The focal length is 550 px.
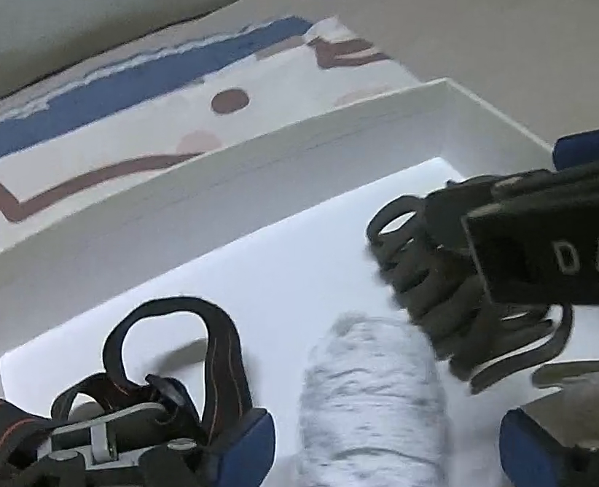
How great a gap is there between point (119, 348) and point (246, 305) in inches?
2.66

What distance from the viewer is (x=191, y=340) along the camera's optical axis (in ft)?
0.73

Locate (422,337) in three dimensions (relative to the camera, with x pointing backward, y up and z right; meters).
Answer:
(-0.186, -0.033, 0.043)

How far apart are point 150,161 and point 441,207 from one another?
0.18 meters

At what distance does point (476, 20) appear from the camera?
1.549ft

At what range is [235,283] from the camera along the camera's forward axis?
0.800ft

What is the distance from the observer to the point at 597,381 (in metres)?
0.17

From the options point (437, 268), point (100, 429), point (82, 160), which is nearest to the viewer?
point (100, 429)

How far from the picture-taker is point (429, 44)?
43.2 cm

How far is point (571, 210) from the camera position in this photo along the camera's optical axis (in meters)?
0.09

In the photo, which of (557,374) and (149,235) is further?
(149,235)

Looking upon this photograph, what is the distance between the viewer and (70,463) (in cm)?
9.1

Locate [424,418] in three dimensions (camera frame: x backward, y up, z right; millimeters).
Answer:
(-156, -53, 37)

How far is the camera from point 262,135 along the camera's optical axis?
245 millimetres

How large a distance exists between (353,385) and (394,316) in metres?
0.07

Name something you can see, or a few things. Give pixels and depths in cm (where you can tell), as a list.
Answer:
- white lace roll (371, 440)
- white open box (214, 170): 24.3 cm

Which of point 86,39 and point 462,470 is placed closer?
point 462,470

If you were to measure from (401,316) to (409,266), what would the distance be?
0.02 metres
